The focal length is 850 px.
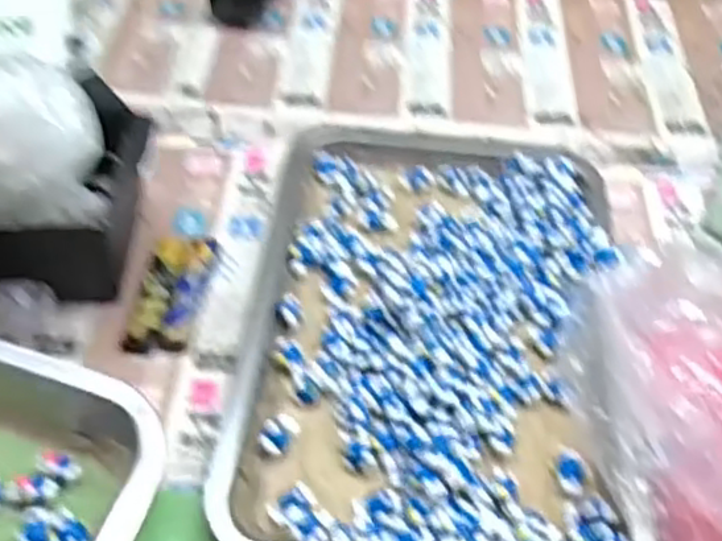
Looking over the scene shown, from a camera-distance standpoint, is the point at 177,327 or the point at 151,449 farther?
the point at 177,327

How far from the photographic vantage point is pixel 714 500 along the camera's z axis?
38.7 cm

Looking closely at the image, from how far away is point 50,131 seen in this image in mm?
420

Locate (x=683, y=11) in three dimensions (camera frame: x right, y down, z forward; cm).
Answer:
(28.3, -22.9, 75.0)

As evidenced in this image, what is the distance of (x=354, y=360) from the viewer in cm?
48.1

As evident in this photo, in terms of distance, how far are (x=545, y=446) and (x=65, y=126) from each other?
301 millimetres

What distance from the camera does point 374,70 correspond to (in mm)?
674

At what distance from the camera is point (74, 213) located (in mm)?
449

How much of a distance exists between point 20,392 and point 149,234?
14.6cm

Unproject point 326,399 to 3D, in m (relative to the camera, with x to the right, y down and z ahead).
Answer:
(-0.019, 0.070, 0.472)

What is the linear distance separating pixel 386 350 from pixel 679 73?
0.379 m

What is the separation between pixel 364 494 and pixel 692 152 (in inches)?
14.31

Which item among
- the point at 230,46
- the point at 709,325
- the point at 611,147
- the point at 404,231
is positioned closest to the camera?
the point at 709,325

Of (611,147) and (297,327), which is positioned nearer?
(297,327)

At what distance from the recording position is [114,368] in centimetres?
48.2

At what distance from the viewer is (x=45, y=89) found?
420 millimetres

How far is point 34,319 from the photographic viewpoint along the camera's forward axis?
1.584ft

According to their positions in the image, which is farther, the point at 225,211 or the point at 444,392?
the point at 225,211

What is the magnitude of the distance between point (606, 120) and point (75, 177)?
401mm

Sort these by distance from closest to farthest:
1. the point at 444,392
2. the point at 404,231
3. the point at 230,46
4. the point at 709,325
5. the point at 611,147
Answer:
the point at 709,325 < the point at 444,392 < the point at 404,231 < the point at 611,147 < the point at 230,46

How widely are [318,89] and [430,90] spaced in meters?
0.088

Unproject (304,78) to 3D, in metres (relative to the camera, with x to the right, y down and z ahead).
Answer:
(-0.045, -0.153, 0.669)

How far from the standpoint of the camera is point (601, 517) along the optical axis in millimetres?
423
